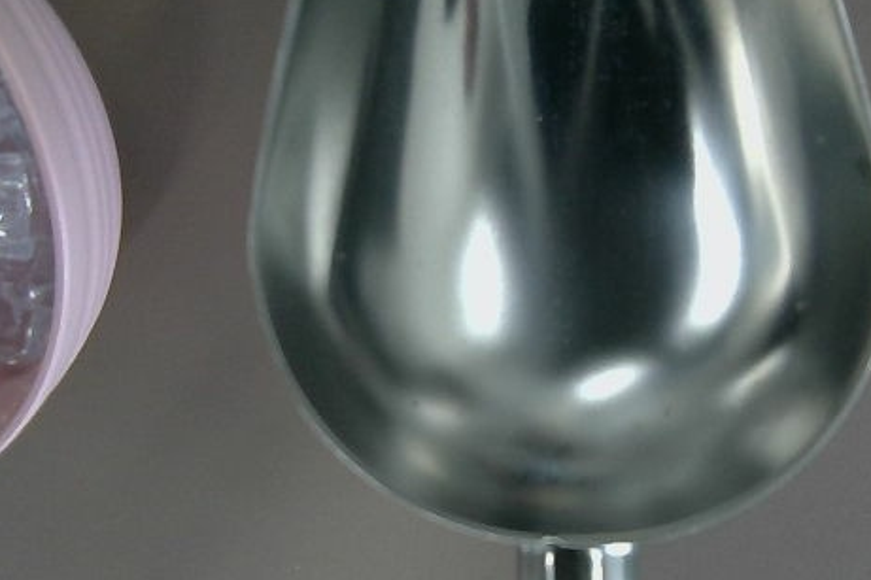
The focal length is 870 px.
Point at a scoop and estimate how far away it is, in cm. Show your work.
Location: (569, 240)
Opposite edges: (307, 400), (851, 400)
Size in pixels = 851 - 307 = 544 px
Real size ~ 8.3 cm
Distance from the camera = focal length * real size / size in pixels = 870 * 8.3 / 544 = 13.3 cm
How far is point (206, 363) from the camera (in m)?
0.35
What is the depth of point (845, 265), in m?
0.14
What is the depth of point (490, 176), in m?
0.13
